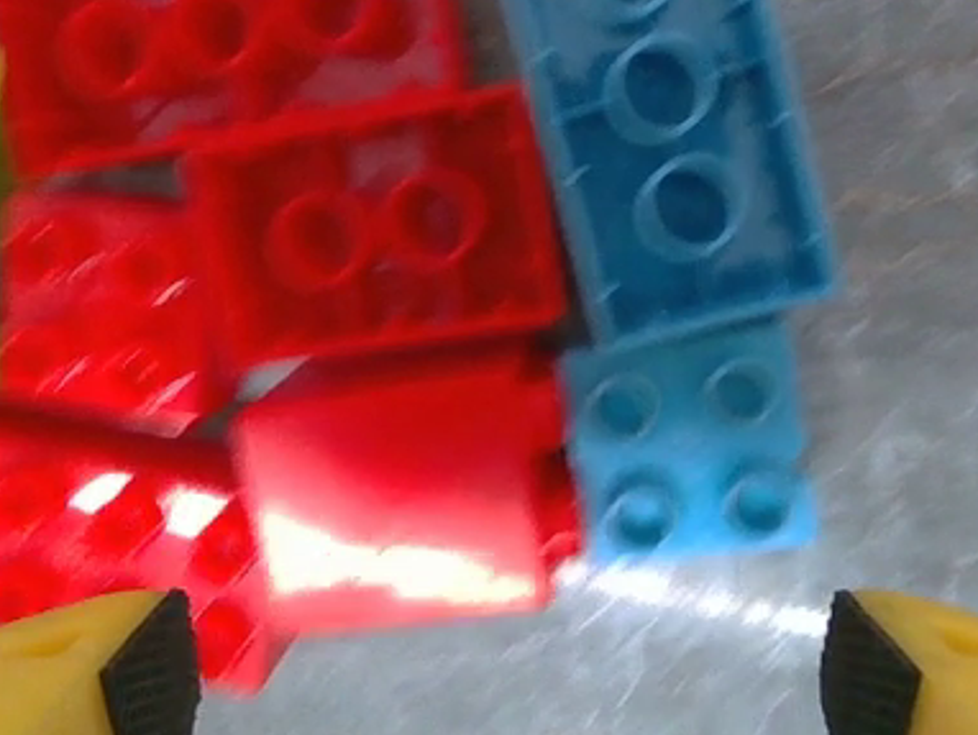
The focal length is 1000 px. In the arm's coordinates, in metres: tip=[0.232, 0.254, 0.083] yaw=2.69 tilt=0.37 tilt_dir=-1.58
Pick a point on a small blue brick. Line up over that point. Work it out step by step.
Small blue brick: at (702, 436)
Going straight down, the gripper lands at: (557, 488)
Gap right in the image ≈ 0.018 m
Gap up in the image ≈ 0.006 m
Image right, in the arm's axes = (cos(yaw), sin(yaw)) = (cos(2.69), sin(2.69)) = (-0.900, 0.436)
Image up, in the arm's axes = (-sin(yaw), cos(yaw)) = (-0.436, -0.900)
Move = gap right · image right + gap up · image up = 0.018 · (-0.900, 0.436) + 0.006 · (-0.436, -0.900) = (-0.019, 0.002) m
New position = tip + move = (0.232, 0.254) + (-0.019, 0.002) = (0.213, 0.256) m
Length of the move = √((-0.019)² + 0.002²) = 0.019 m
Lined up to begin with (within 0.02 m)? 0.019 < 0.02, so yes
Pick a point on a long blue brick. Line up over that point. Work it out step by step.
Long blue brick: at (664, 78)
Going straight down, the gripper lands at: (557, 488)
Gap right in the image ≈ 0.013 m
Gap up in the image ≈ 0.054 m
Image right, in the arm's axes = (cos(yaw), sin(yaw)) = (cos(2.69), sin(2.69)) = (-0.900, 0.436)
Image up, in the arm's axes = (-sin(yaw), cos(yaw)) = (-0.436, -0.900)
Move = gap right · image right + gap up · image up = 0.013 · (-0.900, 0.436) + 0.054 · (-0.436, -0.900) = (-0.035, -0.043) m
New position = tip + move = (0.232, 0.254) + (-0.035, -0.043) = (0.197, 0.211) m
Length of the move = √((-0.035)² + (-0.043)²) = 0.055 m
Lined up to begin with (within 0.02 m)? 0.055 ≥ 0.02, so no
